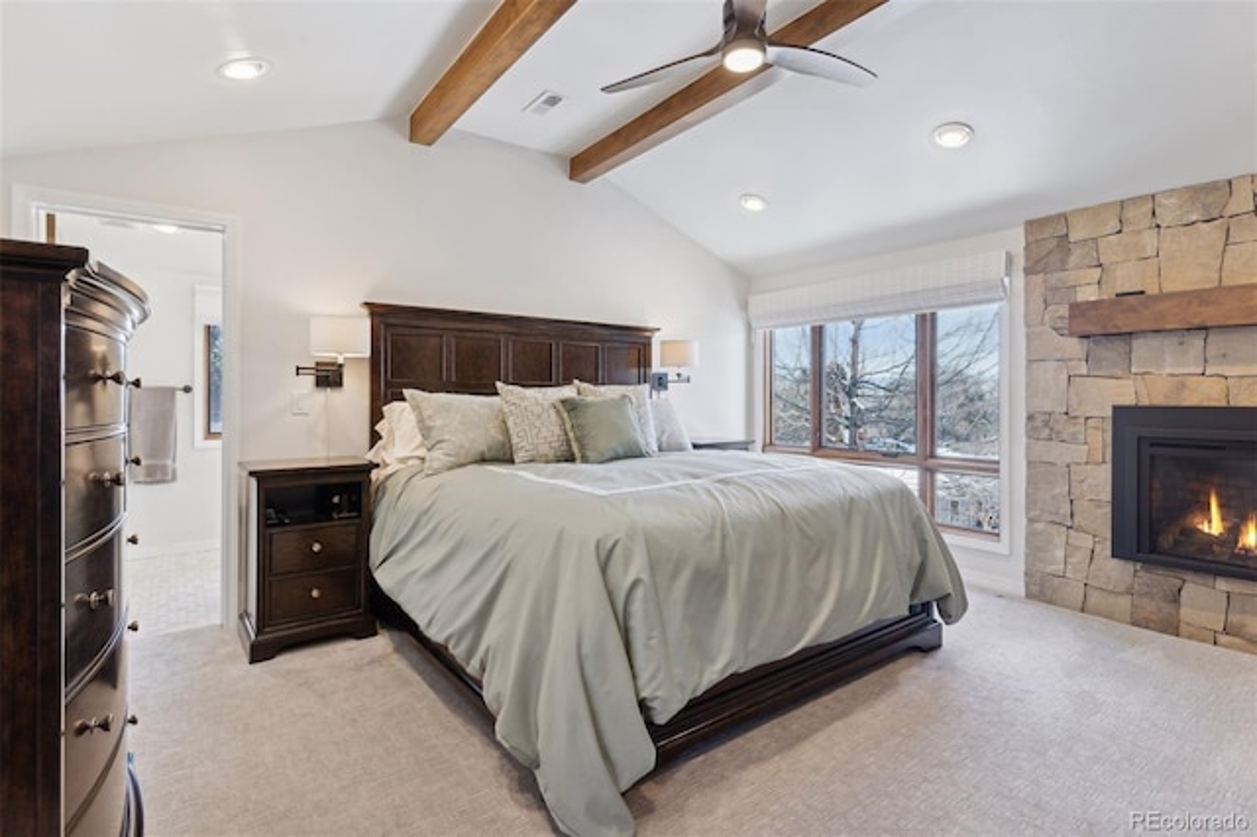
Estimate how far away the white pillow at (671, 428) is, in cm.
403.5
